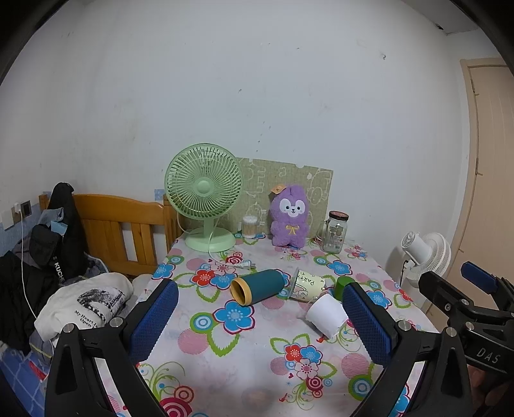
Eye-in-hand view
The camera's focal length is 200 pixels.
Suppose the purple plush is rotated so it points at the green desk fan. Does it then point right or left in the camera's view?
left
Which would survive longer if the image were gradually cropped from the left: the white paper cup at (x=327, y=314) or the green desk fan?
the white paper cup
